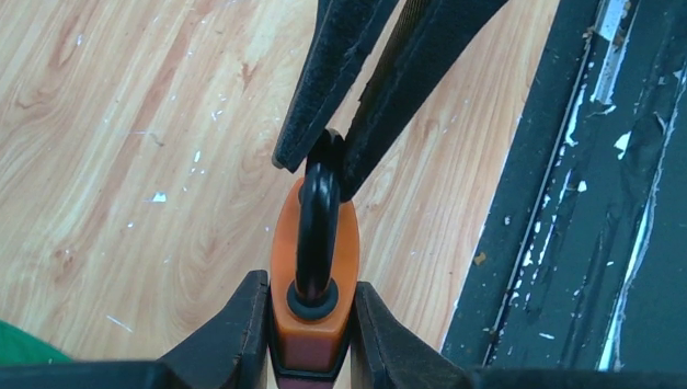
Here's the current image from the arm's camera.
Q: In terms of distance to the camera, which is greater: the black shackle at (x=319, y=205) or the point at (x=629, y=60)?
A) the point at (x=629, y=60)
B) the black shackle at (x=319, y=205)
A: A
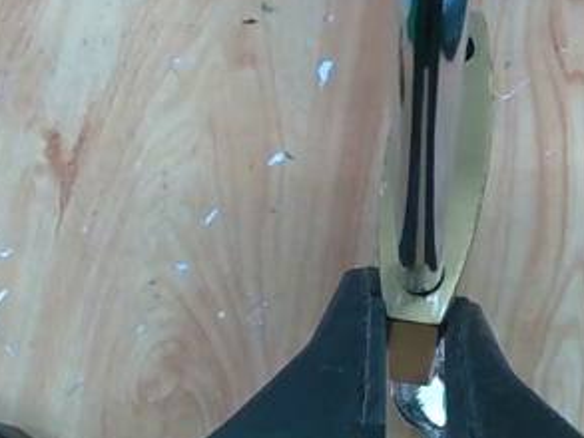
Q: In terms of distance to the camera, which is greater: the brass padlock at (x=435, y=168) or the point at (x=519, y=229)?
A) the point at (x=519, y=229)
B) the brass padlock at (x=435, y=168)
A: A
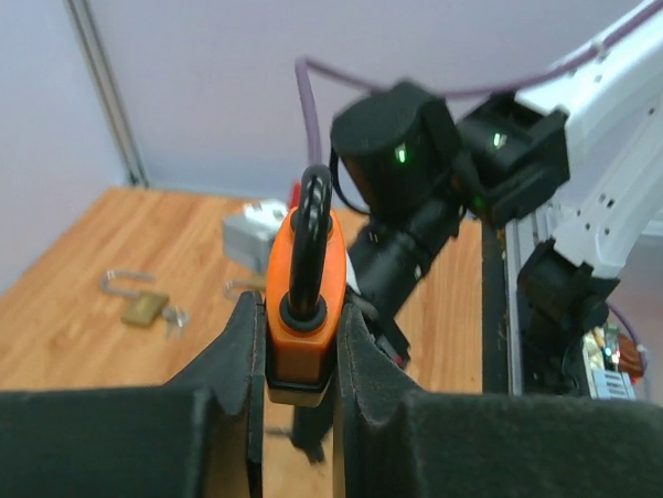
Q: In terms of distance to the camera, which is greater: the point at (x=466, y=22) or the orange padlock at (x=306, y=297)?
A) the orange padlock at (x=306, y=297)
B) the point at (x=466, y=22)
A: B
